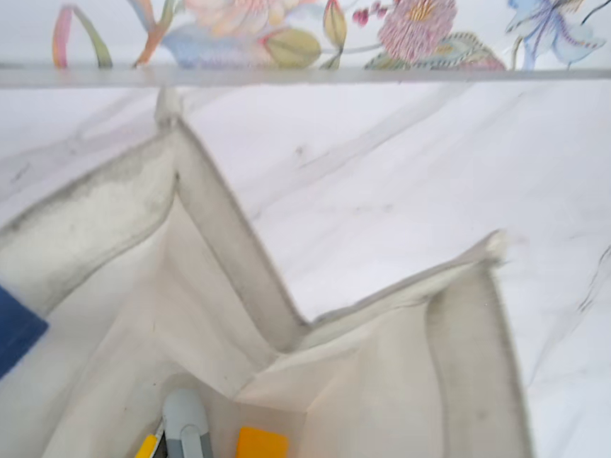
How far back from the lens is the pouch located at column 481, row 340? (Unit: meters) 0.148 meters
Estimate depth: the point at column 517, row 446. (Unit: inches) 5.3 inches
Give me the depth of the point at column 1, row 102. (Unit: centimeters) 39.2 centimeters
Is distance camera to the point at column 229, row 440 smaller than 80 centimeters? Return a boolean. true
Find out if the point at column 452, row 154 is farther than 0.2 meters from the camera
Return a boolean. true
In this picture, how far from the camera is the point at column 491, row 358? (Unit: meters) 0.145 meters
